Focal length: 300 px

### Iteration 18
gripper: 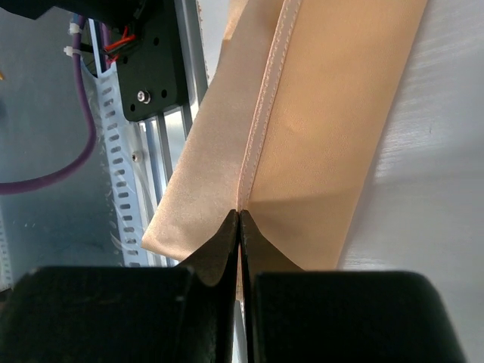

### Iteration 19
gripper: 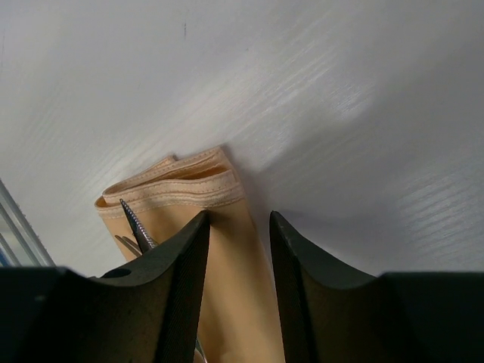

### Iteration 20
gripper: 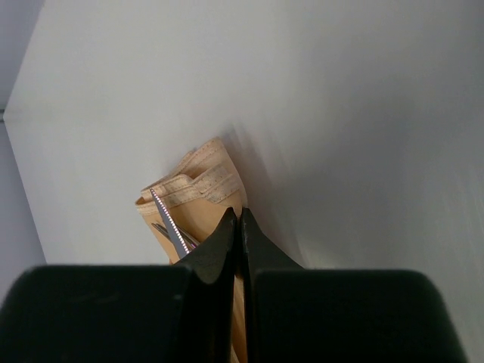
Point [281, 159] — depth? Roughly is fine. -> It's about 5 inches away.
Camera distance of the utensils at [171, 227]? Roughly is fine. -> About 6 inches from the camera.
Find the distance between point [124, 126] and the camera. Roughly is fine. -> Roughly 9 inches.
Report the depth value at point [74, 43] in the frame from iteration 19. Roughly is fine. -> It's 7 inches away.
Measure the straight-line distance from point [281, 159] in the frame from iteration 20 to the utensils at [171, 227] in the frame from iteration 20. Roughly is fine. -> approx 3 inches
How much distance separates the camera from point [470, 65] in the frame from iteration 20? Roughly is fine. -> Looks like 3 inches.
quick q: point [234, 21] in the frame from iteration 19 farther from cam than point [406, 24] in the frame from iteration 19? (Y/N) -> Y
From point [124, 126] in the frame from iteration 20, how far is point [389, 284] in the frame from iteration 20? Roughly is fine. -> It's about 9 inches.
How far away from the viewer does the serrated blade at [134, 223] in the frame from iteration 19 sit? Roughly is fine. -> Looks like 6 inches.
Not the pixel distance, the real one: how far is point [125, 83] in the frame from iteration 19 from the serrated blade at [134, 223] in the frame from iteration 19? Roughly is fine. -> Close to 3 inches.
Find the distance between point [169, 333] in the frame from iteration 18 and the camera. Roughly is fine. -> Maybe 1 inch.
